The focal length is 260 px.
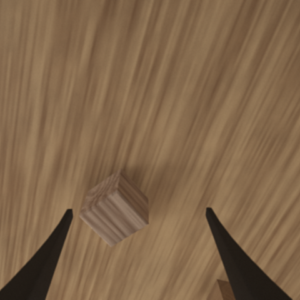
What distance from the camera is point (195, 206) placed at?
219 mm

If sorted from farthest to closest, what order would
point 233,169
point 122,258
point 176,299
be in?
point 176,299, point 122,258, point 233,169

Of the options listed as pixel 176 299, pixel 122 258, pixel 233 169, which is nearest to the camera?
pixel 233 169

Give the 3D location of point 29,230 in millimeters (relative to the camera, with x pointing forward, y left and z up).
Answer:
(226, 109, -72)

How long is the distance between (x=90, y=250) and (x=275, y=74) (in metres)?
0.211

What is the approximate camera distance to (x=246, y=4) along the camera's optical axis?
0.532 ft

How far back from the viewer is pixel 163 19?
0.538 feet

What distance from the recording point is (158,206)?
21.8 cm

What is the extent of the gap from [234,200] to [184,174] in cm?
5.0

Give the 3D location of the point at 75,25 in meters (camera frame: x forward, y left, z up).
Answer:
(0.164, 0.049, 0.081)

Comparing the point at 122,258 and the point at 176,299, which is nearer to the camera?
the point at 122,258

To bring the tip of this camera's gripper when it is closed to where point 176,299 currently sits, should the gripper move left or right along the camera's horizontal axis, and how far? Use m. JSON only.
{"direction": "right", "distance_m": 0.033}

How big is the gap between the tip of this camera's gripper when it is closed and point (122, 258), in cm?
11.3

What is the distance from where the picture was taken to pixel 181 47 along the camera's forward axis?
17.1 centimetres

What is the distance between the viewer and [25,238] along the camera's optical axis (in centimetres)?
22.9

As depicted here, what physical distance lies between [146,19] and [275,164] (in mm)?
145

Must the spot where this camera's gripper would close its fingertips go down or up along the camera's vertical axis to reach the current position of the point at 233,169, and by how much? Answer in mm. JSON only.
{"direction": "up", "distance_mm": 21}

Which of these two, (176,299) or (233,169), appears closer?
(233,169)

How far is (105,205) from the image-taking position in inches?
6.89

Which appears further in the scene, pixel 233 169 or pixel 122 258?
pixel 122 258

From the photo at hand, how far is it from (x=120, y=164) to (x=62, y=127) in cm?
5.2

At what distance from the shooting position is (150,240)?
23.2 centimetres

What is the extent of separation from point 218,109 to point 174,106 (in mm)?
32

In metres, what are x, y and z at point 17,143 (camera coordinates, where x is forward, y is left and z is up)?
(0.194, 0.103, 0.005)

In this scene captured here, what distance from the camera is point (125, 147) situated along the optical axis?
197 mm

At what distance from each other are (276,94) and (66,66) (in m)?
0.149
